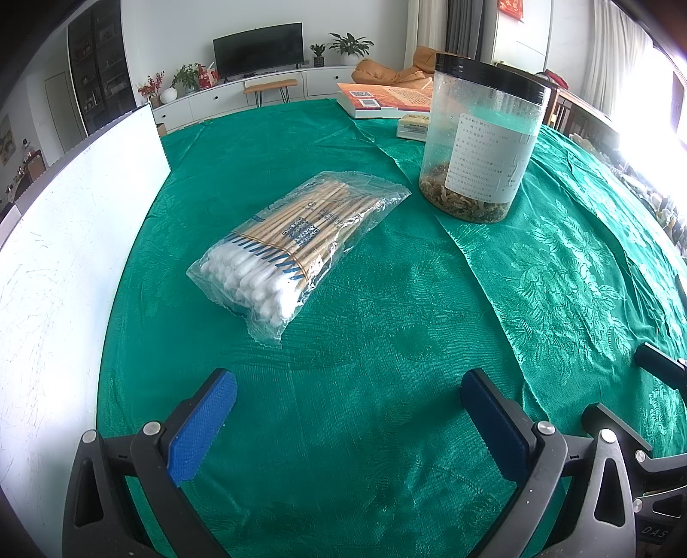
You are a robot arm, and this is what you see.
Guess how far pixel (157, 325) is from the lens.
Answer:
about 0.128 m
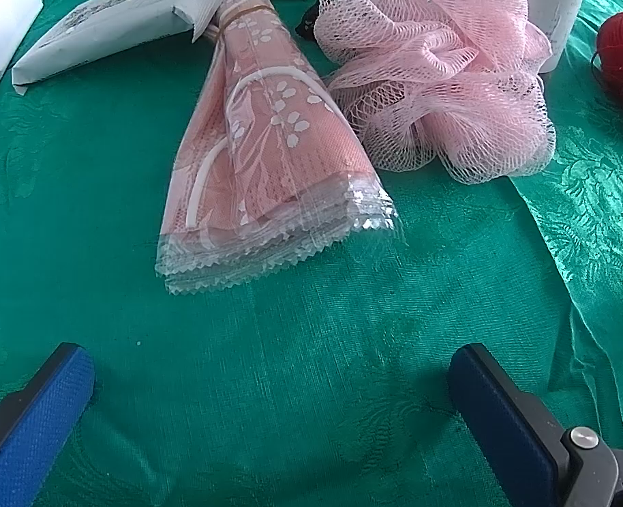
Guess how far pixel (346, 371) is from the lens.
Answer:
about 0.116 m
